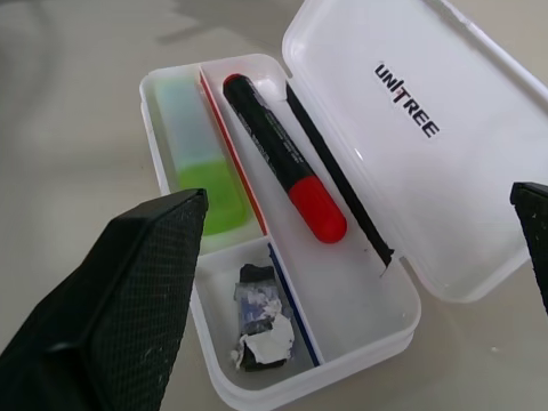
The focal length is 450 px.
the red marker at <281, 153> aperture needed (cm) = 1.8
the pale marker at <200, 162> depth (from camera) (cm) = 24.2
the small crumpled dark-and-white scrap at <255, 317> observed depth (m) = 0.178
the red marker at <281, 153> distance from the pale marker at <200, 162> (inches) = 1.7
